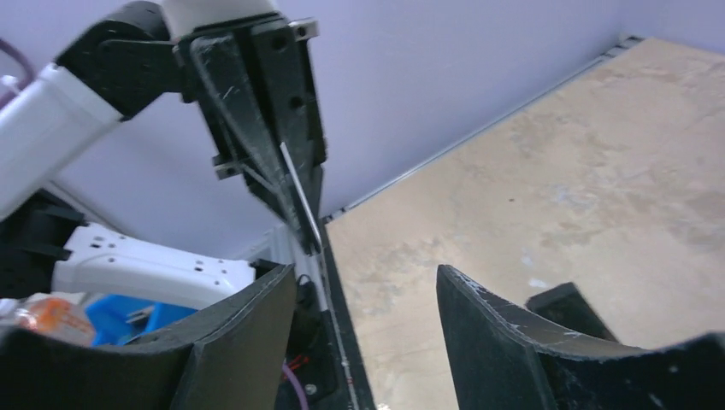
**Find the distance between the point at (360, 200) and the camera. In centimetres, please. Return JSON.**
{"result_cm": 76.4}

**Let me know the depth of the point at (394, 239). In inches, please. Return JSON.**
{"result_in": 24.7}

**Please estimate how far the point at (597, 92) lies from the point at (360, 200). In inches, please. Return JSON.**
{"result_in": 18.6}

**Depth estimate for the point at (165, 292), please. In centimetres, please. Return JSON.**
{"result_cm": 42.2}

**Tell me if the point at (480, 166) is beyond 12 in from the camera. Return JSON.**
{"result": true}

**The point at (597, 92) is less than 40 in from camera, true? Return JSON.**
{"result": true}

